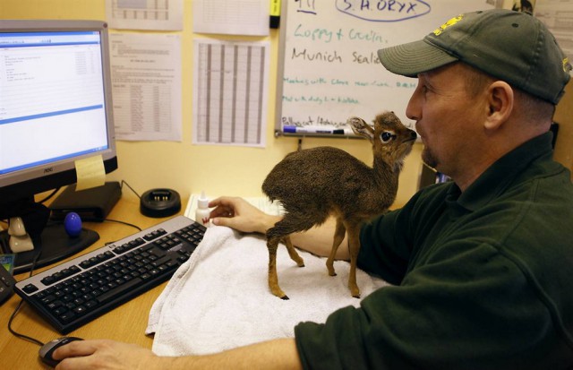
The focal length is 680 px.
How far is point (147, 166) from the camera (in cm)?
173.0
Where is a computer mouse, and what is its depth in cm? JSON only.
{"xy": [52, 348], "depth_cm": 111.8}
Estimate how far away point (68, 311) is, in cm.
119.7
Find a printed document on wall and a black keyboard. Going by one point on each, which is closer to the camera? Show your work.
Printed document on wall: at (146, 86), depth ≈ 165.0 cm
Black keyboard: at (111, 273), depth ≈ 129.9 cm
Depths: 129.9 < 165.0
Closer: black keyboard
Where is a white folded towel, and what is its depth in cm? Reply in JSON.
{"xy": [244, 296], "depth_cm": 128.4}
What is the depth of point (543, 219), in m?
0.99
